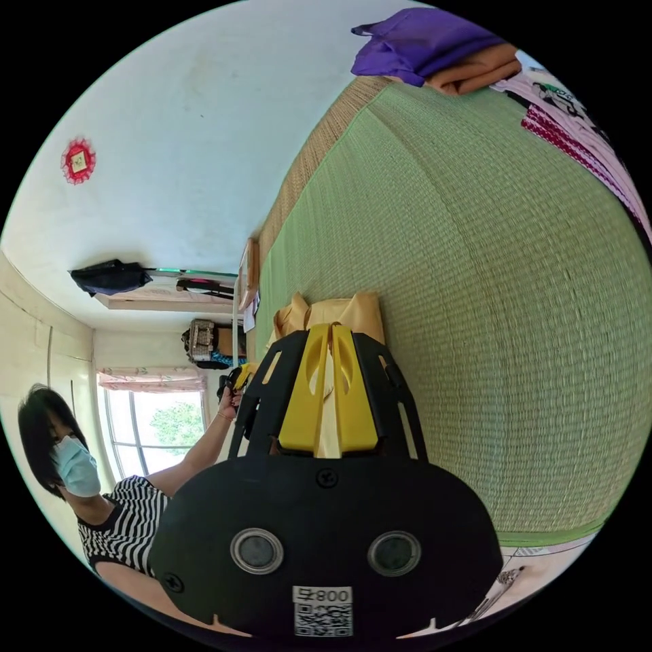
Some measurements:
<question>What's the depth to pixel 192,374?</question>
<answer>2.37 metres</answer>
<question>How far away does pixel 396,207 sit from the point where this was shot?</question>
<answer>0.22 metres</answer>
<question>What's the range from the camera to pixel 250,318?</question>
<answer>1.03 metres</answer>
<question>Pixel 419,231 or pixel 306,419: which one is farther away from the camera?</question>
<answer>pixel 419,231</answer>
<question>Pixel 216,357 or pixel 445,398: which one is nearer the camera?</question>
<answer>pixel 445,398</answer>
